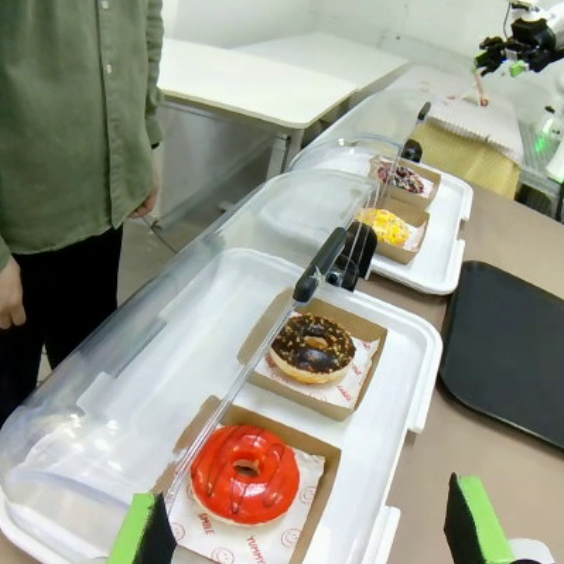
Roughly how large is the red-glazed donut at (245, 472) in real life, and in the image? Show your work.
Actual size ≈ 8.7 cm
Opposite edges: (201, 451), (291, 501)
Size in pixels = √((291 − 201)² + (501 − 451)²) = 103 px
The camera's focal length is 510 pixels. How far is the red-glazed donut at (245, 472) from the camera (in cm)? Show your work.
Depth = focal length × actual size ÷ size in pixels = 510 × 8.7 ÷ 103 = 43.1 cm
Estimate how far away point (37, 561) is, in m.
0.352
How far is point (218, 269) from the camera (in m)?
0.640
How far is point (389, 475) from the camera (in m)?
0.459
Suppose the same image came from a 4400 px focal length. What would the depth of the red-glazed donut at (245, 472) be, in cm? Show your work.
Depth = focal length × actual size ÷ size in pixels = 4400 × 8.7 ÷ 103 = 371.7 cm
